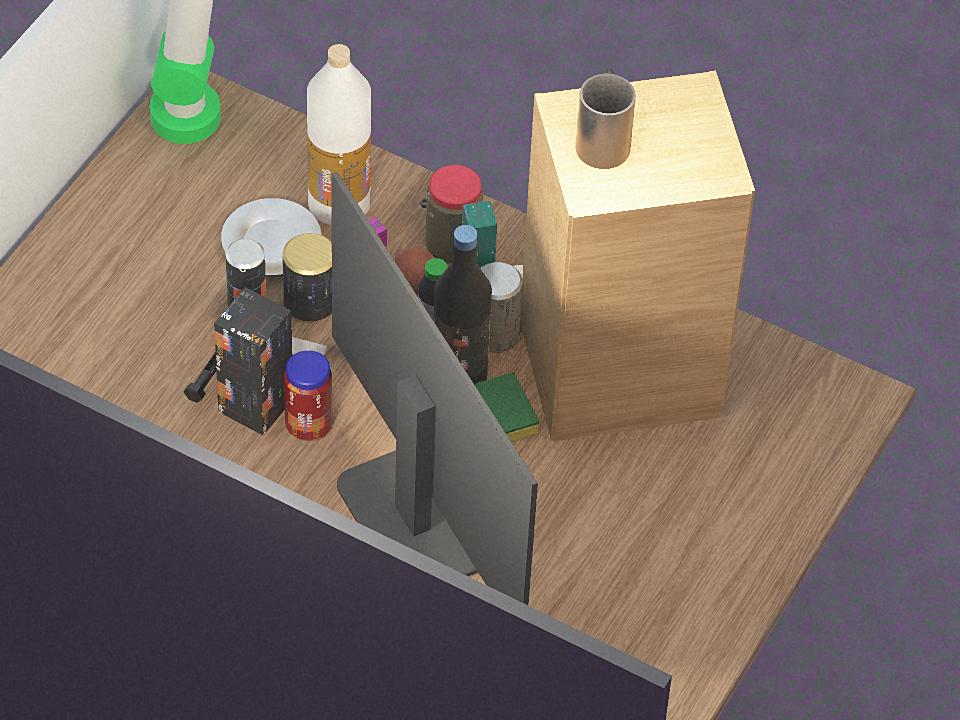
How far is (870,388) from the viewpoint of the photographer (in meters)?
4.638

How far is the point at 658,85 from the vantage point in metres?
4.339

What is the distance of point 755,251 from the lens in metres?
5.630

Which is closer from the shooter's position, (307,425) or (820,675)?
(307,425)

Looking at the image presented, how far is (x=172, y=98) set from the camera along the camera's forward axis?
4.805 metres

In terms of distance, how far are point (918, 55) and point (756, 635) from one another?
1.814 meters

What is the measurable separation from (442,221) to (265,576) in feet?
2.325

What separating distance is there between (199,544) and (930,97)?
2.104 meters

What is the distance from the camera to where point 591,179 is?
13.903ft

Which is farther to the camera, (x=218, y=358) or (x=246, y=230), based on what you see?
(x=246, y=230)

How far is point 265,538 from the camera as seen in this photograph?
4.119m

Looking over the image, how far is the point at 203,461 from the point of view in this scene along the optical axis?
13.352 feet

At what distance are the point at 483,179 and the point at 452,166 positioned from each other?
101.8 centimetres

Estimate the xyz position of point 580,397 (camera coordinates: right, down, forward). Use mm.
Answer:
(133, 50, 4499)

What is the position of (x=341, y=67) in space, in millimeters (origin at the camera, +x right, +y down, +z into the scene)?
(-187, -394, 4570)

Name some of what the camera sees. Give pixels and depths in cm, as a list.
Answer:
- can [308, 277]: 459.7 cm

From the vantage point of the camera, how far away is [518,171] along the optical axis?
18.770ft

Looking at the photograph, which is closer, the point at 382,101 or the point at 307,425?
the point at 307,425
